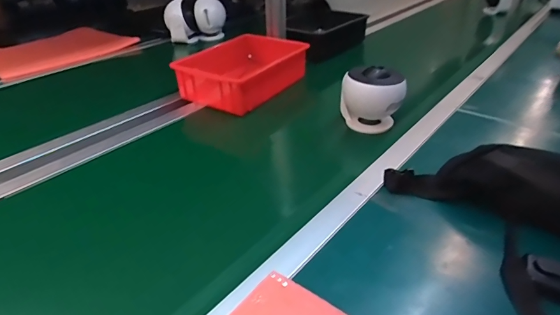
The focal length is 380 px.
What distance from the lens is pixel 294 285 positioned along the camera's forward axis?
16.21 inches

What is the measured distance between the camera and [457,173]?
553mm

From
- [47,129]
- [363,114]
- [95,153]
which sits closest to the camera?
[363,114]

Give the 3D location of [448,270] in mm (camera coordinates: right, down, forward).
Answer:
(200, 134, 446)

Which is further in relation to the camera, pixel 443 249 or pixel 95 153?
pixel 95 153

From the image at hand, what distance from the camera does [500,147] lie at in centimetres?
52.5

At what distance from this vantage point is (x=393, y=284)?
0.430 m

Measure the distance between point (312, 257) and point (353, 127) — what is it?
36.4 cm

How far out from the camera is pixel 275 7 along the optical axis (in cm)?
101.3

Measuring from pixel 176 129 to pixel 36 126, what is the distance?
2.780ft

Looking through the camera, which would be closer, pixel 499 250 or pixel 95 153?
pixel 499 250

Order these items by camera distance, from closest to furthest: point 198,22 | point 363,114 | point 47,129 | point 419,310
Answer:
point 419,310 → point 363,114 → point 198,22 → point 47,129

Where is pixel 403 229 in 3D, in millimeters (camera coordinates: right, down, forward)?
(166, 96, 504)

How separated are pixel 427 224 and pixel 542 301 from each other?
0.155 meters

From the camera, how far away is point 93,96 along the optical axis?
1.397 m

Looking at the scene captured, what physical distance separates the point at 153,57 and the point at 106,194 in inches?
25.00

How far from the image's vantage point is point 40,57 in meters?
1.180

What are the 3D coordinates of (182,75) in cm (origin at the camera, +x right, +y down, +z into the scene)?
(-21.7, -18.3, 83.8)

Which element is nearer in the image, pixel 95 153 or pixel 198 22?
pixel 95 153

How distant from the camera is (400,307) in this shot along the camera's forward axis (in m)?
0.405

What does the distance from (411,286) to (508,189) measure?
8.47 inches

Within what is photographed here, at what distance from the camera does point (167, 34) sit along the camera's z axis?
1.324 metres

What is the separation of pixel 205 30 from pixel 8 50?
0.632m
